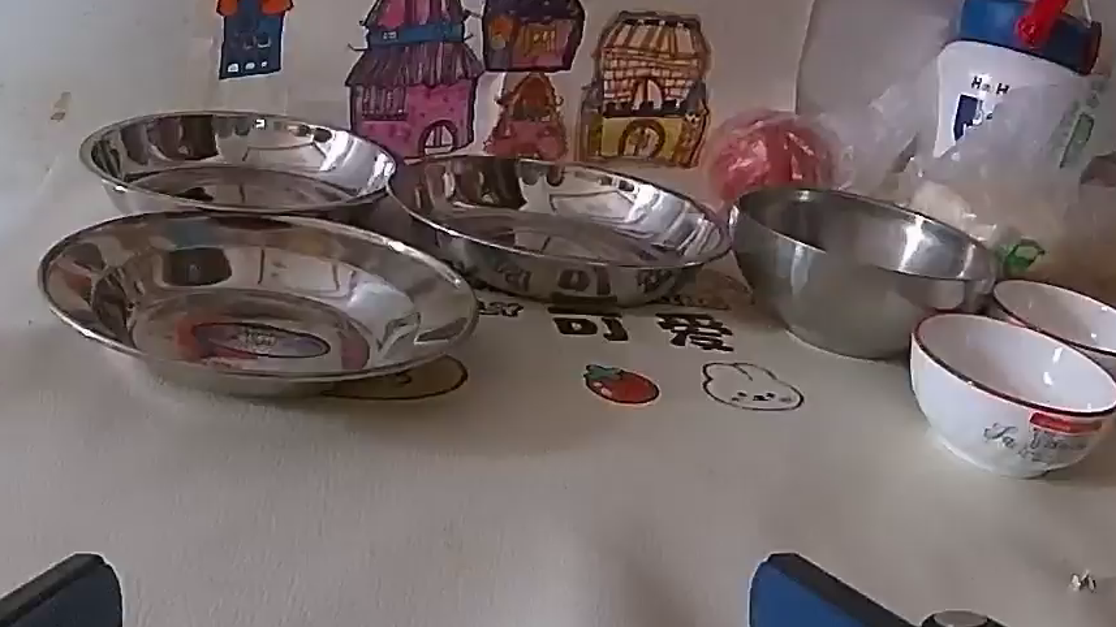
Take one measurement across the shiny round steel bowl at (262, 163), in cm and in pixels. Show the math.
Physical size ≈ 15.3 cm
Edge pixels: (82, 157), (394, 170)
Size in the image = √((394 - 82)² + (170 - 157)²) = 312 px
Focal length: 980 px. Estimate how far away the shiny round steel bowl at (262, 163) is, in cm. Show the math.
Depth = focal length × physical size / size in the image = 980 × 15.3 / 312 = 48.1 cm
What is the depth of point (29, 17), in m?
0.535
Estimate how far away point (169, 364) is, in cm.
29.1
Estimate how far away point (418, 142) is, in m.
0.581
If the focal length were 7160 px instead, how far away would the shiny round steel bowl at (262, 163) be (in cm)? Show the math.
Depth = focal length × physical size / size in the image = 7160 × 15.3 / 312 = 351.1 cm
